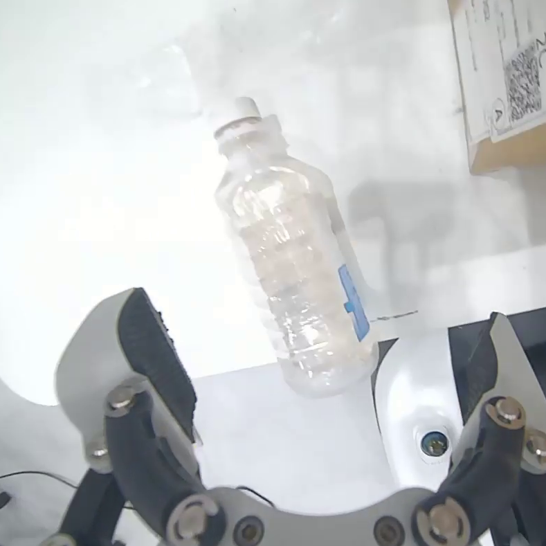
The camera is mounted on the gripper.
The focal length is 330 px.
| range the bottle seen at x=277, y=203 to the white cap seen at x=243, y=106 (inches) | 2.2 |
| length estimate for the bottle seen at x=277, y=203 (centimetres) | 17.7 |
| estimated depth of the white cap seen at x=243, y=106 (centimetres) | 17.9 |
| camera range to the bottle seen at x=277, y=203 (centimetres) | 18.8 |
